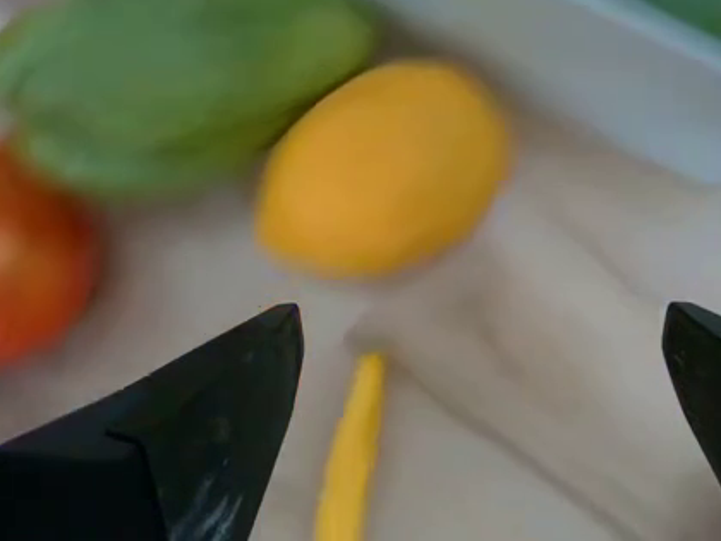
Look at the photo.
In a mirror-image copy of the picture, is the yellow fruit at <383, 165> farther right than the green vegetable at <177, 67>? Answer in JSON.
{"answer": "no"}
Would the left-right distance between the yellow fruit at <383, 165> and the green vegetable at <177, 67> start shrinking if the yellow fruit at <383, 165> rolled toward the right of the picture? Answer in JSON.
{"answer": "no"}
